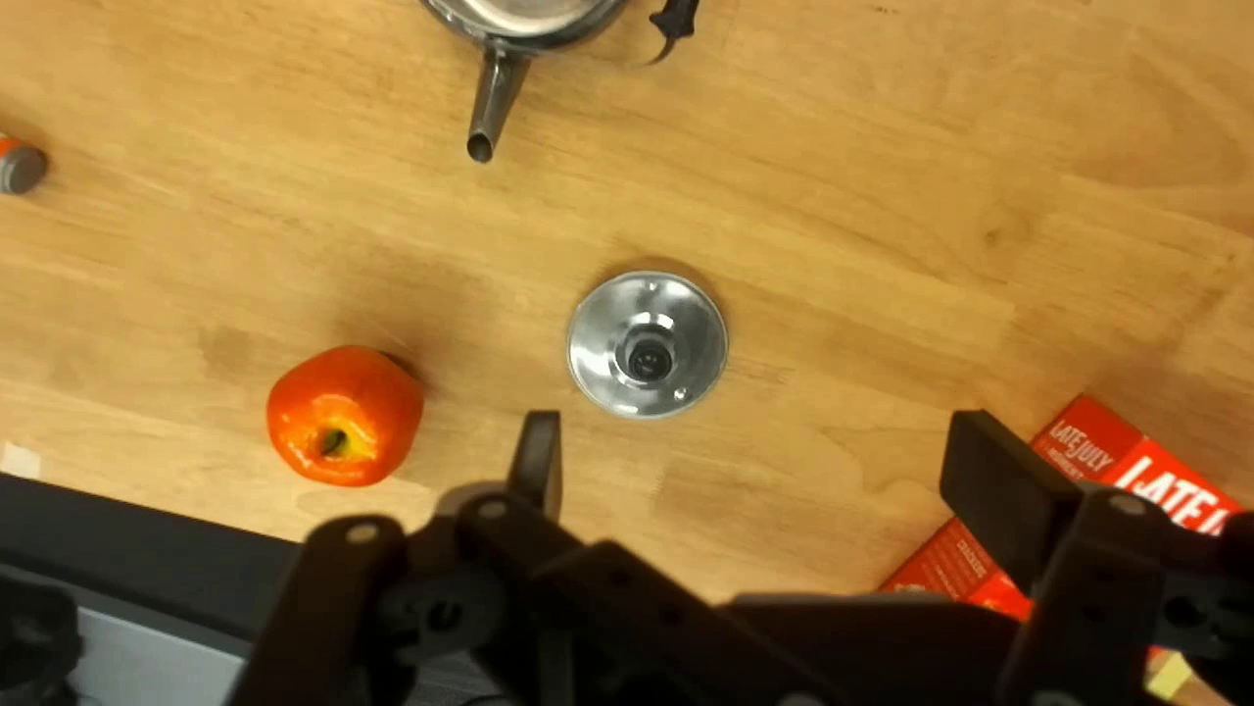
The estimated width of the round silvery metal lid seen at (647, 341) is 9.4 cm.
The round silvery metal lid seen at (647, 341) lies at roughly 42.0 cm from the camera.
